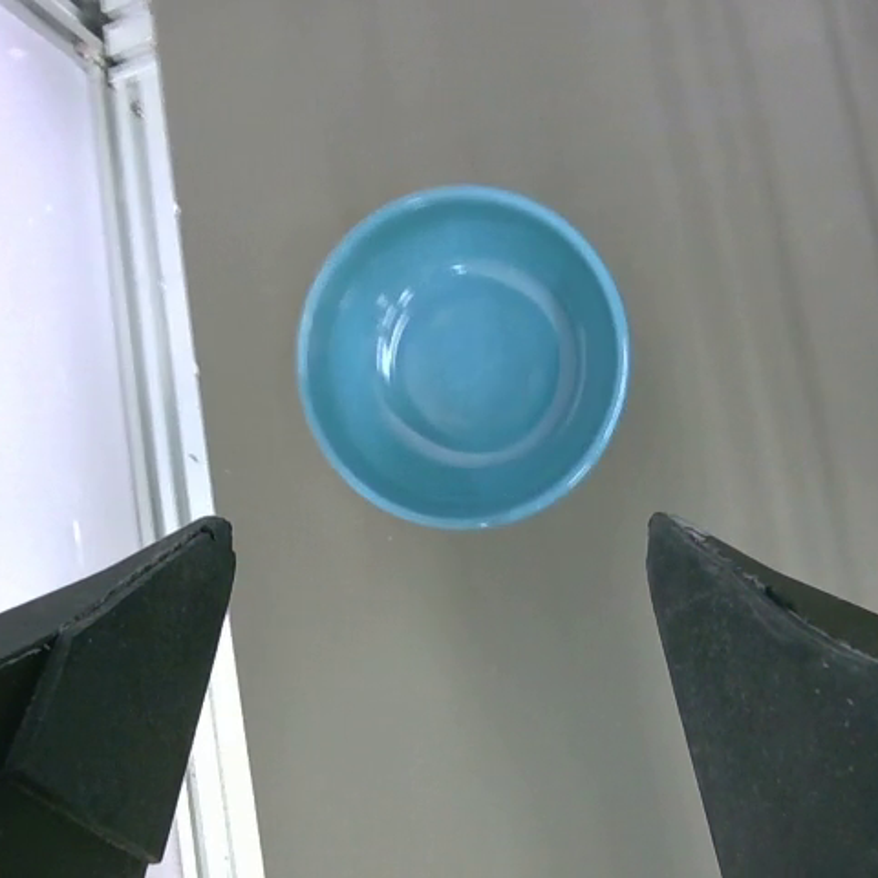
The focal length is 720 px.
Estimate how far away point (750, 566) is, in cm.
11.2
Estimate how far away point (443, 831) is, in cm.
34.2
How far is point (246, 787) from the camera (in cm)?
37.9
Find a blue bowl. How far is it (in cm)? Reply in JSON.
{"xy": [465, 337], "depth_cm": 28.7}
